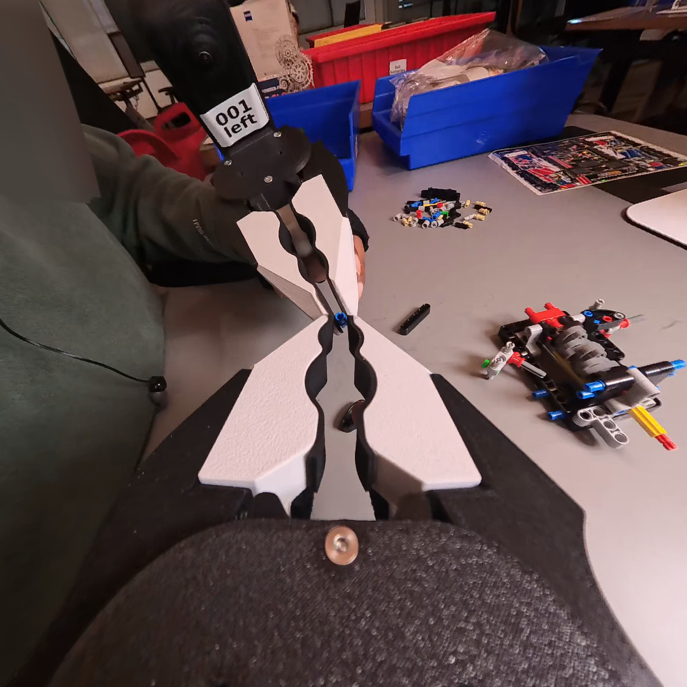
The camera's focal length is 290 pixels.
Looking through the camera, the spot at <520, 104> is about 443 mm away.
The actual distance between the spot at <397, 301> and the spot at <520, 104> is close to 421 mm.
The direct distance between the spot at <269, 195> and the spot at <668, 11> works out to 2236 mm.
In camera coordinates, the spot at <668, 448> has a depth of 151 mm.
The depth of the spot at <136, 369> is 245 mm.
